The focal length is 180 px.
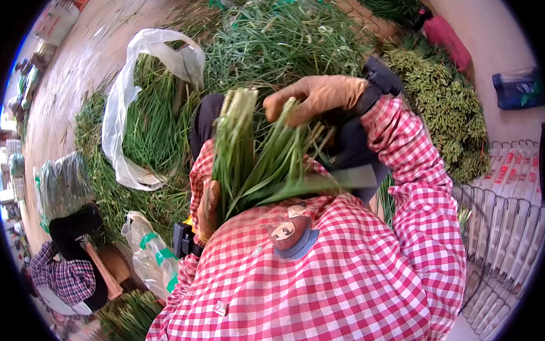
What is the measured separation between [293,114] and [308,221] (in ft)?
0.483

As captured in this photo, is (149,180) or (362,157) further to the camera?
(149,180)

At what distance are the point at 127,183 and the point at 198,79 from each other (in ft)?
1.578

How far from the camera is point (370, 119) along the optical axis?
9.32 inches

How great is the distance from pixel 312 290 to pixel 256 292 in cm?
5.2

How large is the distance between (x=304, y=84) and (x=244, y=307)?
28.9cm

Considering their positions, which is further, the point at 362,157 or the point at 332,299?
the point at 362,157

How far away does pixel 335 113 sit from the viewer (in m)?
0.560

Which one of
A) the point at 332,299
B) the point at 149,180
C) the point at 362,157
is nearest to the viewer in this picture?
the point at 332,299

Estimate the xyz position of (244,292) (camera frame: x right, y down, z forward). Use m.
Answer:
(-0.026, 0.112, 0.139)

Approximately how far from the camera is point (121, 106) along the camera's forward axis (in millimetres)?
410

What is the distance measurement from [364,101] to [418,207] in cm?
16.1

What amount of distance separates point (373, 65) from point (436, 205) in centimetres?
21.7

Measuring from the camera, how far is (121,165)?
0.496 metres

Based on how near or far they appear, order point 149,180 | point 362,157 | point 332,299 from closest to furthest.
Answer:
point 332,299
point 362,157
point 149,180

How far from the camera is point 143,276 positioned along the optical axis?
64.2 centimetres

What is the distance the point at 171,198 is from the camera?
761 mm

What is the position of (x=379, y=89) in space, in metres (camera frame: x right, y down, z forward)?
(0.154, -0.115, 0.210)

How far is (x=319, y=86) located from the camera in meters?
0.235

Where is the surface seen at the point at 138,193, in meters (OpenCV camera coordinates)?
(-0.662, 0.121, 0.724)

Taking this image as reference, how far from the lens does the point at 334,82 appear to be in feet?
0.739

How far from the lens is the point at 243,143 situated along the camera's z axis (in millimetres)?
252
